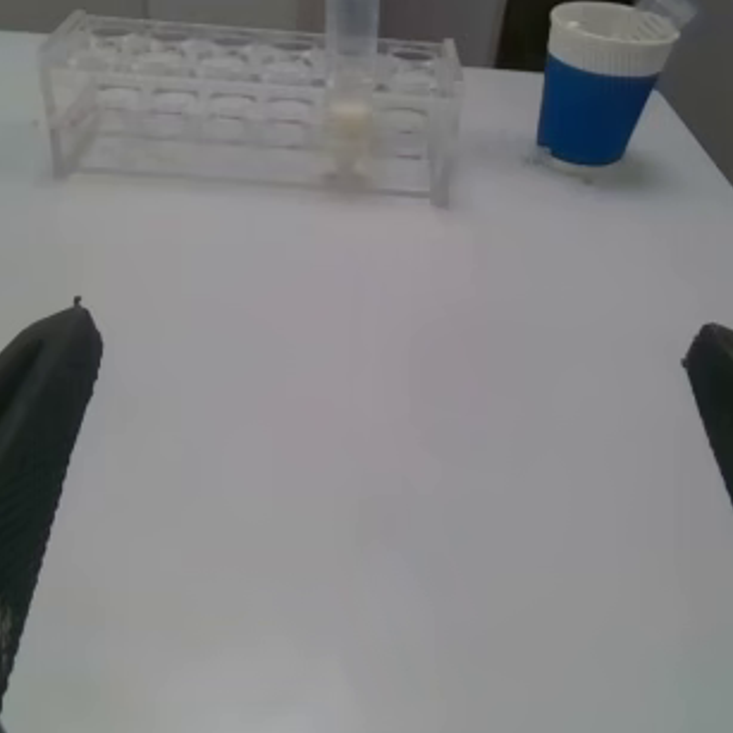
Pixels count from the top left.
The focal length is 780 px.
Q1. Give me the longest visible dimension of the blue-and-white paper cup.
A1. ~101 millimeters

Q2. Is the blue-and-white paper cup more than 30 millimeters wide, edge to edge? Answer yes or no.
A2. yes

Q3. How far off is the blue-and-white paper cup from whoever took this picture?
A3. ~448 millimeters

